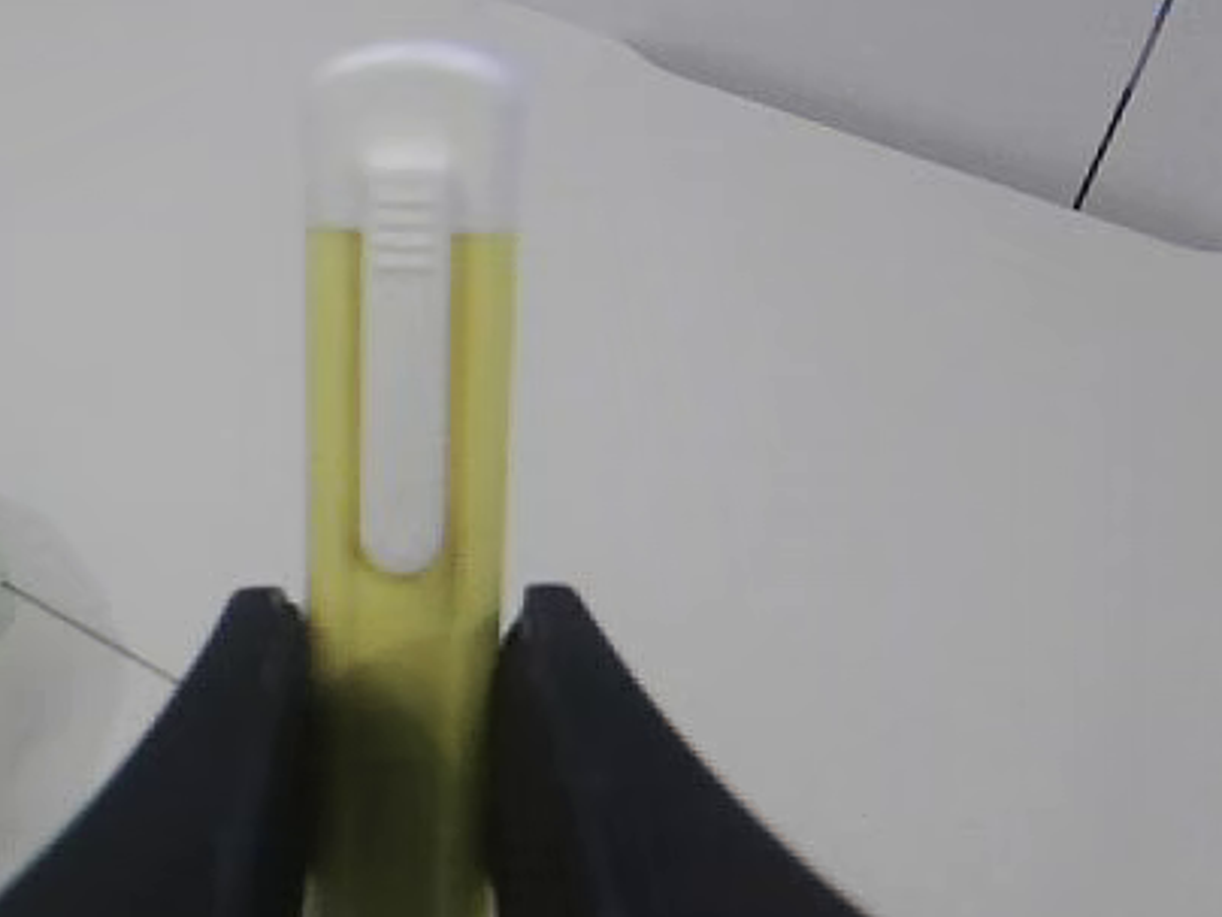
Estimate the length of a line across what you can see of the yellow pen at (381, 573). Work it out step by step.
Actual size: about 1.4 cm
Opposite edges: (310, 573), (500, 573)
Size in pixels = 500 - 310 = 190 px
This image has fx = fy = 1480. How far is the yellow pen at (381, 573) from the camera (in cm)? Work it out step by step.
Depth = focal length * actual size / size in pixels = 1480 * 1.4 / 190 = 10.9 cm
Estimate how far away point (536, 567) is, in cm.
56.5
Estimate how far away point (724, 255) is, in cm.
78.3
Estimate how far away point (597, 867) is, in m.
0.08
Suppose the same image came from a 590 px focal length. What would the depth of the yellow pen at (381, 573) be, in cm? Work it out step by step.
Depth = focal length * actual size / size in pixels = 590 * 1.4 / 190 = 4.3 cm
